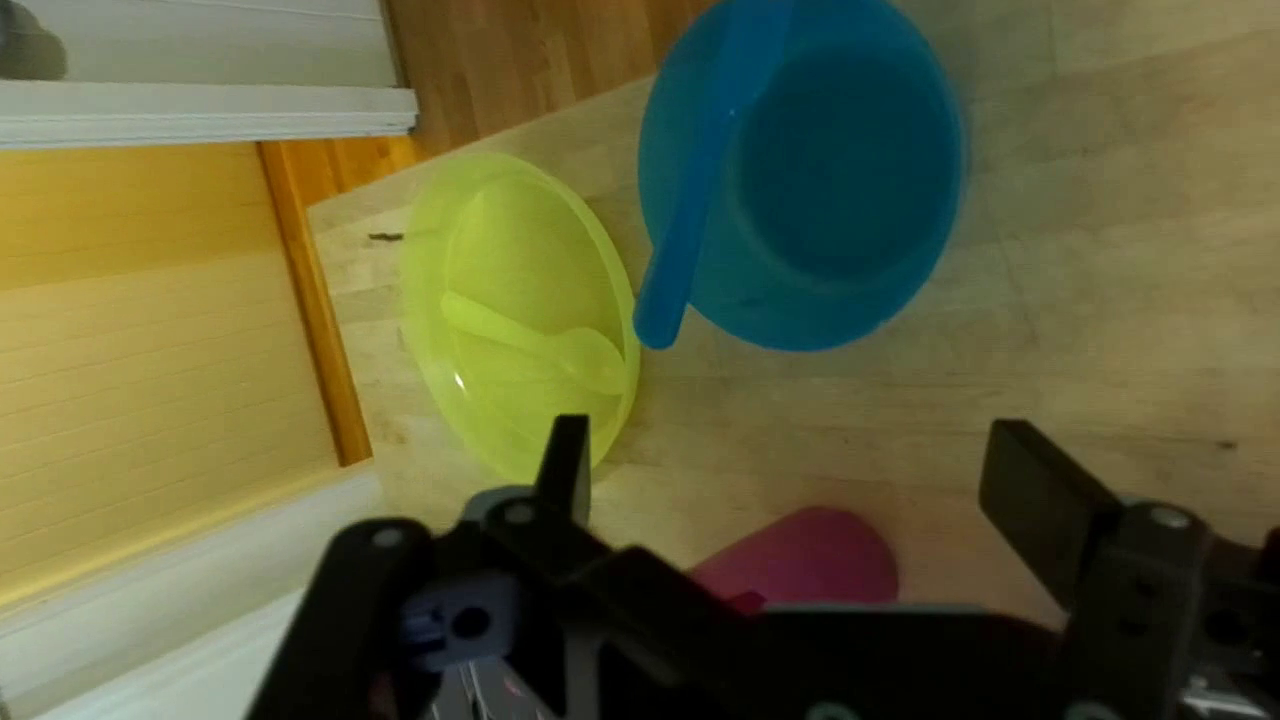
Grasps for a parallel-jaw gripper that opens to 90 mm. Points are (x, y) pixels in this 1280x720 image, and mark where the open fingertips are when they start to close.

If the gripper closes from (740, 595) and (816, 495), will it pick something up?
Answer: Yes

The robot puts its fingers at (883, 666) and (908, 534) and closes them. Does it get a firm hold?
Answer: No

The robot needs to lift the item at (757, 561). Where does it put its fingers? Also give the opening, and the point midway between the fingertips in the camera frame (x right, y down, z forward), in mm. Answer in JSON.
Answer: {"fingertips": [[790, 615], [812, 492]], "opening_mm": 55, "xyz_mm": [56, 70, 266]}

